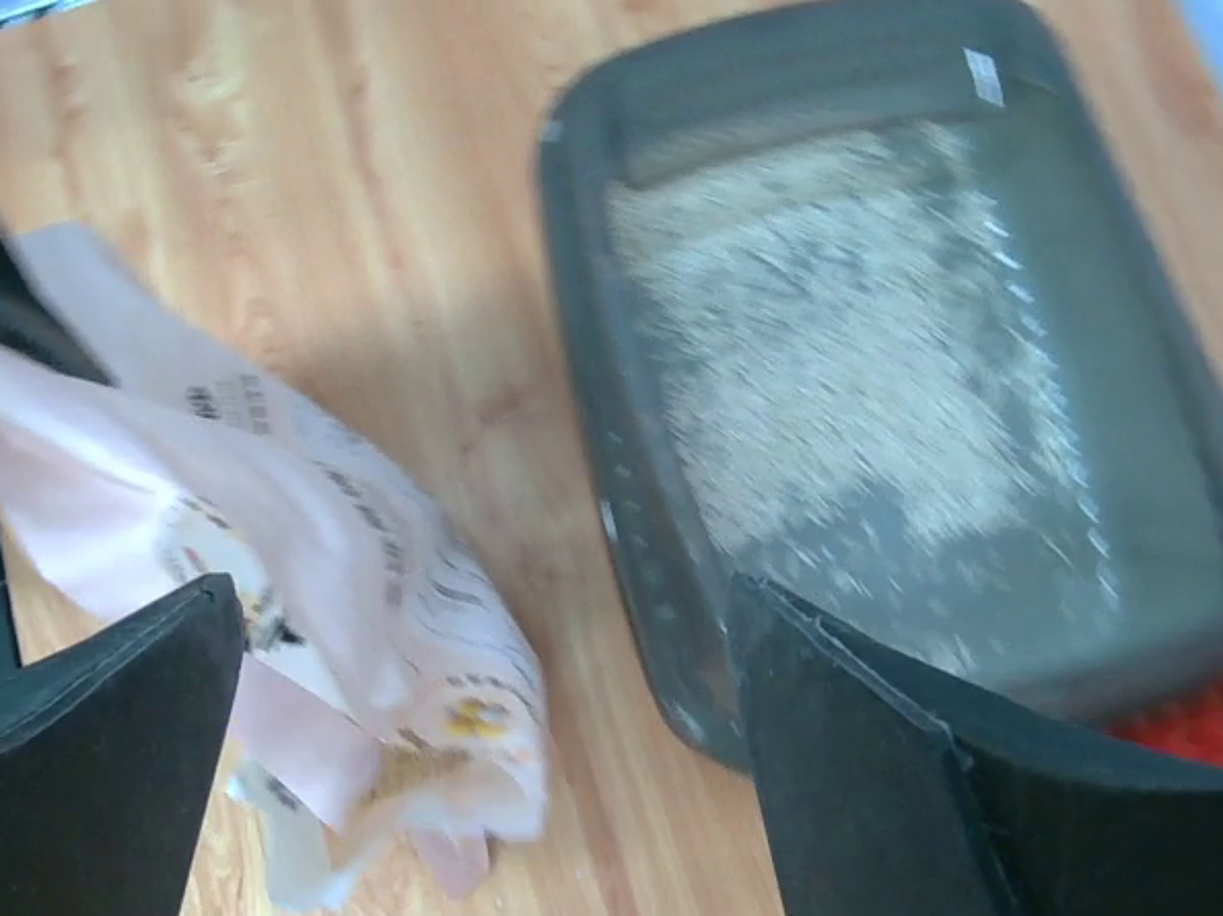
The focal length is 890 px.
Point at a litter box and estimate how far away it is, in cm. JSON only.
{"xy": [906, 412], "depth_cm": 44.9}
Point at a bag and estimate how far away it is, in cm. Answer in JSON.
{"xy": [180, 474], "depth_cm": 17.5}
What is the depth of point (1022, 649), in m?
0.423
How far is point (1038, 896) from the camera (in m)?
0.064
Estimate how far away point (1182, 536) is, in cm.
40.5
